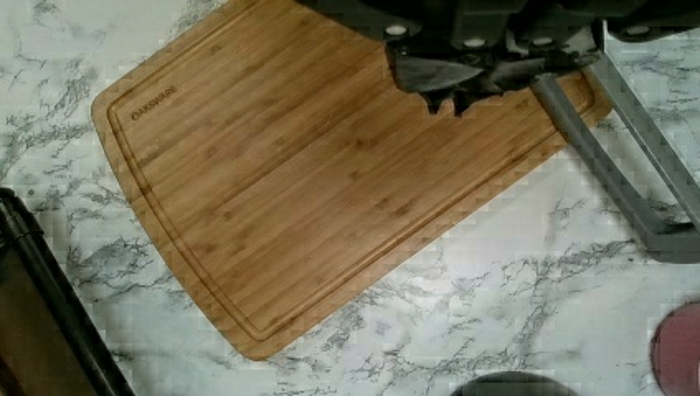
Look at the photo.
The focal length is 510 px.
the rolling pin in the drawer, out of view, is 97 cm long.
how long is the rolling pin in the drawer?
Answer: the rolling pin is 97 cm long.
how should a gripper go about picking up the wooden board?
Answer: get a firm grip on one of its edges and lift slowly, keeping it level so it doesn't twist or slip.
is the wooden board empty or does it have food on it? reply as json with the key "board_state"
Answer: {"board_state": "empty"}
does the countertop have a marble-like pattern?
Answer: yes, it's whitish with grey marble-like veins.
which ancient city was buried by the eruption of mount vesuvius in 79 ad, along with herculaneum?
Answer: pompeii
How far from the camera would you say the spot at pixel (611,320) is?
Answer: I'd say 44.3 cm.
